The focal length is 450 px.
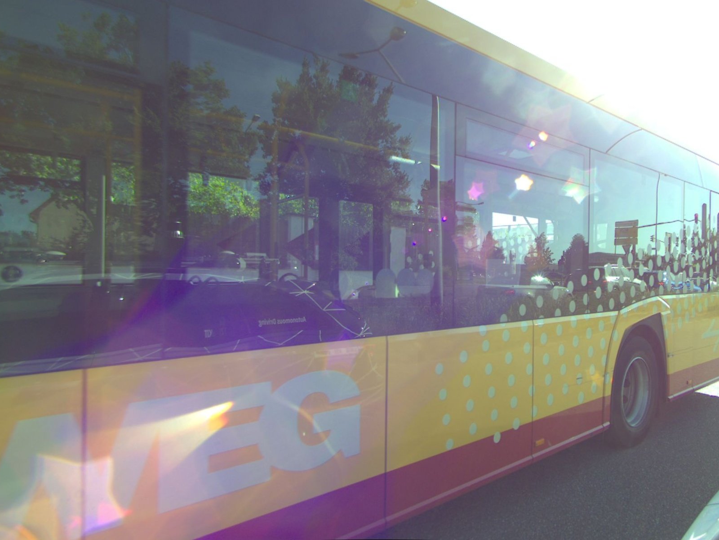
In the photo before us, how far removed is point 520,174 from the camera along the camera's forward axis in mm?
5720

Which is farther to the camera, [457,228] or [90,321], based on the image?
[90,321]

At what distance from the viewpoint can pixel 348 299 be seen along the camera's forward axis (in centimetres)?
498

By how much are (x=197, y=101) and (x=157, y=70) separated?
149 mm

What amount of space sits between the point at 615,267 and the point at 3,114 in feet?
15.5

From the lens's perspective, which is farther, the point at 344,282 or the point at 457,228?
the point at 457,228

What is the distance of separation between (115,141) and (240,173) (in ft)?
4.62

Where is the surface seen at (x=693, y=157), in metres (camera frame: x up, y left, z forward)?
(1.12, -3.47, 4.47)

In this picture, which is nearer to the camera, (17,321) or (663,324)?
(17,321)

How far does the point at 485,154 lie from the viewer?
251cm

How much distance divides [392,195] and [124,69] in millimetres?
3873

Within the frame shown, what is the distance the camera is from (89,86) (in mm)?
2152

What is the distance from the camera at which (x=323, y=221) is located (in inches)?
190

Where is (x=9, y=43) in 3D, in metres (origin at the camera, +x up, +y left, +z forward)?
(0.62, 1.00, 1.31)

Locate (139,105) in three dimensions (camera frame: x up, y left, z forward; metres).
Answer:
(0.80, 1.11, 2.29)

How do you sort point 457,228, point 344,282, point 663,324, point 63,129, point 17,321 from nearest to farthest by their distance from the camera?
point 344,282, point 457,228, point 63,129, point 17,321, point 663,324

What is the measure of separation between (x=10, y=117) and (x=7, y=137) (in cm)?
50

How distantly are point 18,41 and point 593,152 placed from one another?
3.30 meters

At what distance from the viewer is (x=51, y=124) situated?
9.14 feet

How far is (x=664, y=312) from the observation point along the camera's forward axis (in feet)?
13.0

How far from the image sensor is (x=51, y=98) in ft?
9.32

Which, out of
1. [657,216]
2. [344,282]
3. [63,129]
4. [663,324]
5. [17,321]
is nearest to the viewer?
[344,282]

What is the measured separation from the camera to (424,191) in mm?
5465
